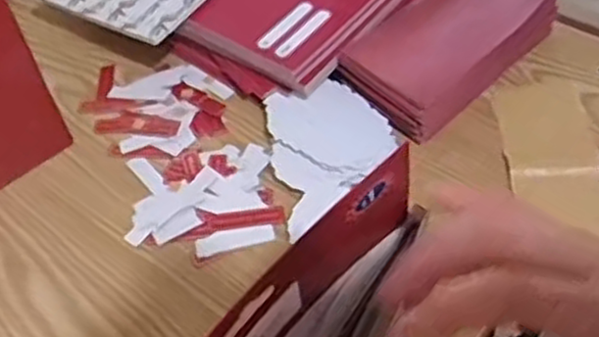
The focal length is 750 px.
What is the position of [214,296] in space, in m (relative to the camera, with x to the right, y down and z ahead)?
(-0.060, 0.089, 0.531)

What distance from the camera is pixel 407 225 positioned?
0.35 metres

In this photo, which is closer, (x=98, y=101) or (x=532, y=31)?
(x=532, y=31)

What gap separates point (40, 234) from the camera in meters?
0.58

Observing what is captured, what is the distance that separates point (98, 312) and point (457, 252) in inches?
13.29

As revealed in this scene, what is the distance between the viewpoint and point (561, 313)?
0.25m

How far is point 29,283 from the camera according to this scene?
0.55 metres

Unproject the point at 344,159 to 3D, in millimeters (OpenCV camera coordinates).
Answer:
(34, -8, 573)

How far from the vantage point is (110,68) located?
2.241ft

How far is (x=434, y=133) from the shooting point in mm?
579

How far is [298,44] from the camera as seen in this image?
60.0cm

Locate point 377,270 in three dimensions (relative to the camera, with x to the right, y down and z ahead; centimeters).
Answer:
(3.6, 4.6, 34.4)

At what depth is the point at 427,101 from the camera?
1.844ft

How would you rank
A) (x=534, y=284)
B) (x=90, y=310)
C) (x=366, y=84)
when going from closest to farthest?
(x=534, y=284)
(x=90, y=310)
(x=366, y=84)

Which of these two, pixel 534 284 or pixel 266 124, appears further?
pixel 266 124

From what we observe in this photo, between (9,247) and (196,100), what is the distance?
18.8cm

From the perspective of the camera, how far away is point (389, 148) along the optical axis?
58.0 centimetres

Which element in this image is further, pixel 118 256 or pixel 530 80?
pixel 530 80

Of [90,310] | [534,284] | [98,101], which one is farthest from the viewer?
[98,101]

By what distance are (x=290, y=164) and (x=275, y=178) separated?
0.02 metres

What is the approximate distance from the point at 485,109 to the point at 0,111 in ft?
1.26

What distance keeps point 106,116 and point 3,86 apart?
98mm

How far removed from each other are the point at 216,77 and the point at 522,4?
266 mm
